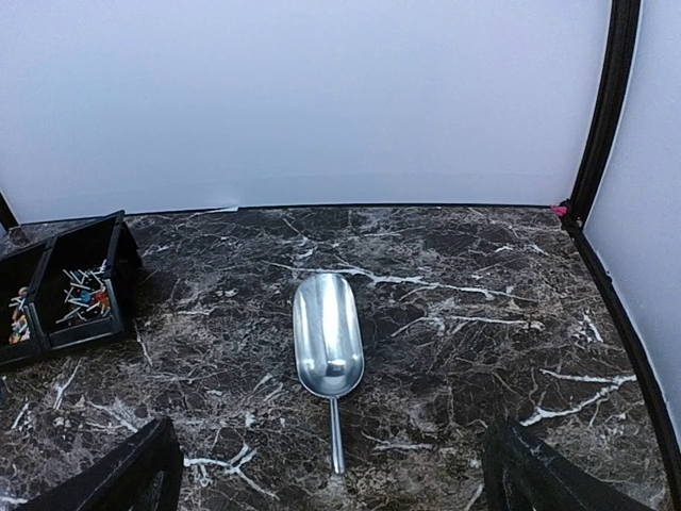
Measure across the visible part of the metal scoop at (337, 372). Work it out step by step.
Physical span ≈ 5.6 cm
Edge pixels: (298, 378), (364, 368)
Apparent span = √((364 - 298)² + (378 - 368)²) = 67 px
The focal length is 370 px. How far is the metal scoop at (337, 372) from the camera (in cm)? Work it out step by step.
Distance = focal length × physical span / apparent span = 370 × 5.6 / 67 = 30.9 cm
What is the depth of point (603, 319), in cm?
32.9
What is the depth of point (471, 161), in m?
0.49
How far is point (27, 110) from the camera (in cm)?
47.5
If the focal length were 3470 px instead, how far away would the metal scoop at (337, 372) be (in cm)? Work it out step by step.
Distance = focal length × physical span / apparent span = 3470 × 5.6 / 67 = 290.0 cm
